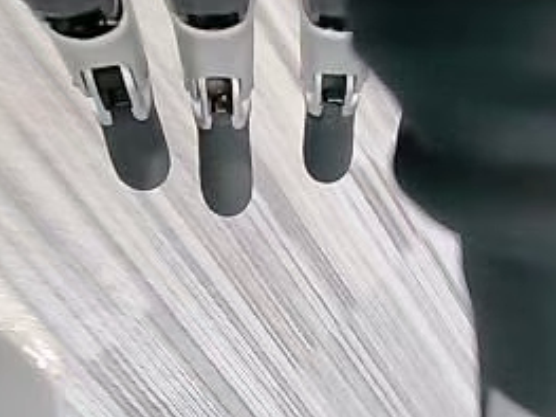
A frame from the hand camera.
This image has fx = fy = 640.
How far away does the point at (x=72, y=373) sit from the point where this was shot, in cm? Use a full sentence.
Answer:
By my estimate, the point at (x=72, y=373) is 53.7 centimetres from the camera.
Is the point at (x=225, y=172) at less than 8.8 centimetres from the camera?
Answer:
No.
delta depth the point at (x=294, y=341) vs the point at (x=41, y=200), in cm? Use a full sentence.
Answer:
The point at (x=294, y=341) sits deeper in the scene than the point at (x=41, y=200), by 13.7 centimetres.
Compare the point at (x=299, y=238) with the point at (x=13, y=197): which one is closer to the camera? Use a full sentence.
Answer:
Comparing the point at (x=299, y=238) with the point at (x=13, y=197), the nearer to the camera is the point at (x=13, y=197).
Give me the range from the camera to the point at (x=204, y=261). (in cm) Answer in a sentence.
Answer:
The distance between the camera and the point at (x=204, y=261) comes out to 62.1 centimetres.
